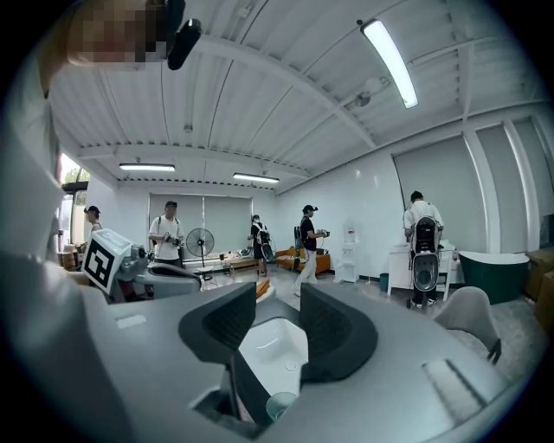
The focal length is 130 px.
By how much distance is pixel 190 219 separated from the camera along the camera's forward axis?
3511mm

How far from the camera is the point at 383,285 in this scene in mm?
1749

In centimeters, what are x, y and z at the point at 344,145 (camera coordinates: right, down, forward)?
(131.3, -148.5, 227.3)

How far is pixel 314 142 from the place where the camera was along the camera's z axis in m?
2.20

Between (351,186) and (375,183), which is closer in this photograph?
(375,183)

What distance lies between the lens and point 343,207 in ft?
9.23

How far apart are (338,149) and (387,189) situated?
125.7cm

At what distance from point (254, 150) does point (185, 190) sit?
8.616 feet

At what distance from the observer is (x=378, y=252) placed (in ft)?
7.08

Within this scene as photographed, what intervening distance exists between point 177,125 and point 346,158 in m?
3.15

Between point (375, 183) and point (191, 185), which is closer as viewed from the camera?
point (375, 183)

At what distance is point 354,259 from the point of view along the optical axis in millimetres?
2382

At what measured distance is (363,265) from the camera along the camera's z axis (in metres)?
2.42

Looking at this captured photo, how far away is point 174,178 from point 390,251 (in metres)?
5.19

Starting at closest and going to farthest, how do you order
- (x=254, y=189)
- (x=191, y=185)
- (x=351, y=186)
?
(x=351, y=186)
(x=191, y=185)
(x=254, y=189)

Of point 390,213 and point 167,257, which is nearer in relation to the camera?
point 167,257

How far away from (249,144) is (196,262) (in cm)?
343.0

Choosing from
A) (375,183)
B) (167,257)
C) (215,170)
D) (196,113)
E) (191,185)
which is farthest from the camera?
(191,185)

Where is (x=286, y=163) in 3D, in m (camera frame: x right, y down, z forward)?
(0.192, -1.347, 2.976)

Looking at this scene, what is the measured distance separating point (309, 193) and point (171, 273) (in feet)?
12.30

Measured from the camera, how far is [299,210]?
13.152 ft

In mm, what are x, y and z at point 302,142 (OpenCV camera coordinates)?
(439, -1433, 2204)

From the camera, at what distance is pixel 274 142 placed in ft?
7.11
